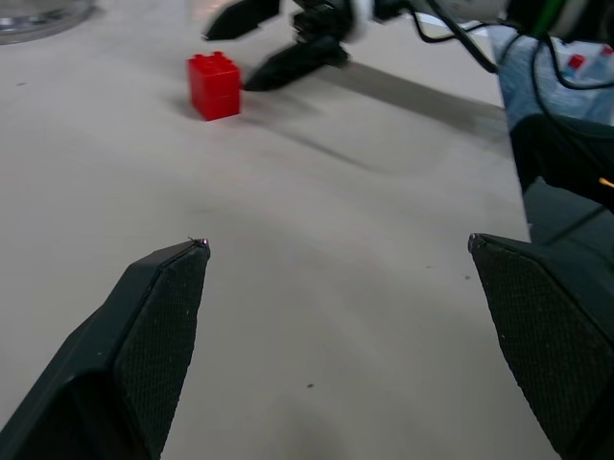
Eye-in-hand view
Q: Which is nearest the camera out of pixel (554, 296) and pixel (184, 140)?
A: Pixel (554, 296)
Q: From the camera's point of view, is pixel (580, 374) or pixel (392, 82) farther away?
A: Pixel (392, 82)
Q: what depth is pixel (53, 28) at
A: About 37.4 centimeters
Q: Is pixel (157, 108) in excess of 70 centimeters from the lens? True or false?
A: False
